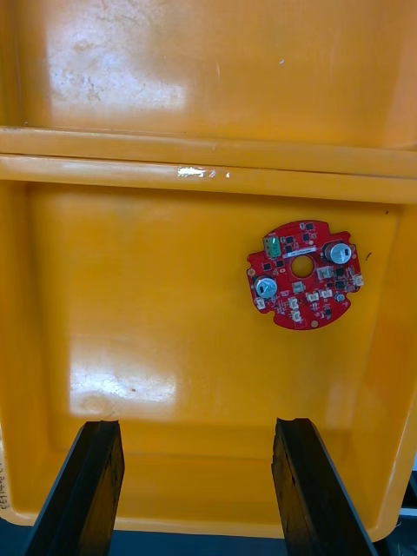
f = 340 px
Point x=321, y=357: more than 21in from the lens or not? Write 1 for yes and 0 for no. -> 0
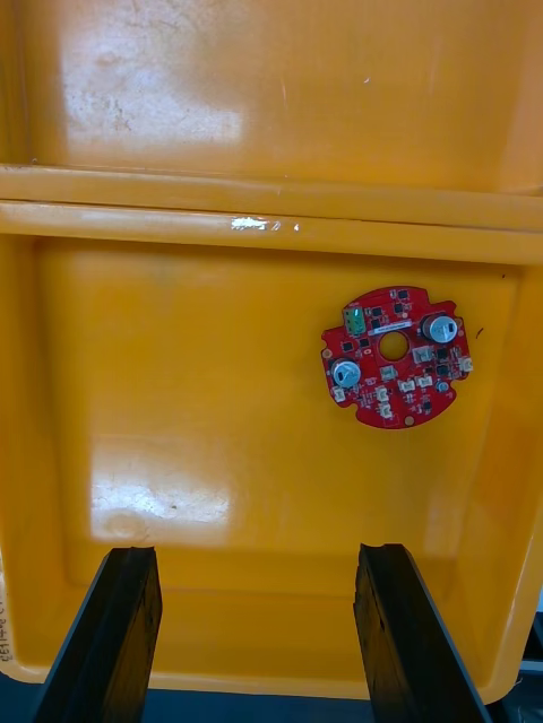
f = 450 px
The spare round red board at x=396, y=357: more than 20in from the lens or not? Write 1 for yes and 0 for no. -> 0
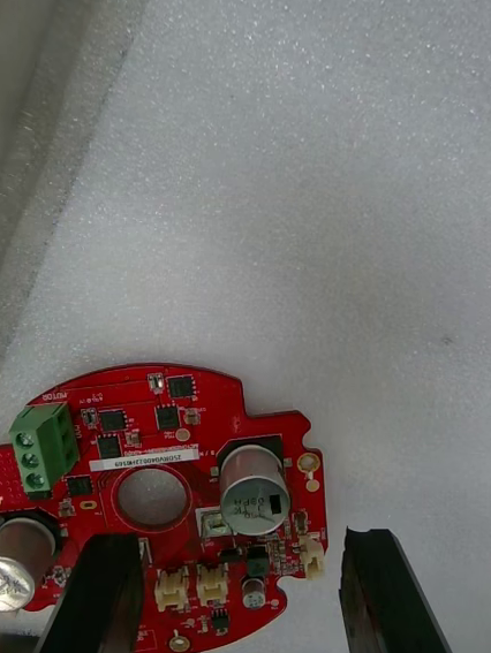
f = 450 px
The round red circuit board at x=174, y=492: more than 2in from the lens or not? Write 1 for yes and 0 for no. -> 1
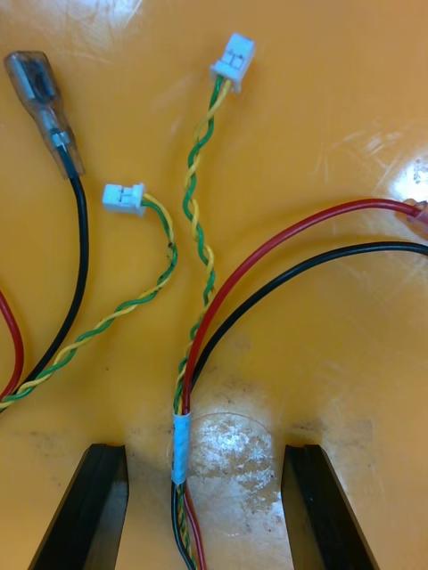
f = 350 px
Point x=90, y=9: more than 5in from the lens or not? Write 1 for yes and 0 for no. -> 0
